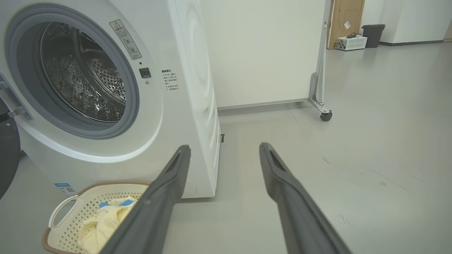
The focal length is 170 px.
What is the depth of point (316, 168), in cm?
74.9
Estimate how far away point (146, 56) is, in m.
0.395
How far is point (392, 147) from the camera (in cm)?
79.0
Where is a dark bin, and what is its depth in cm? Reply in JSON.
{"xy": [372, 35], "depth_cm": 234.1}
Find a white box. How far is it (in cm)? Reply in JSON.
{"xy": [348, 43], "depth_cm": 234.2}
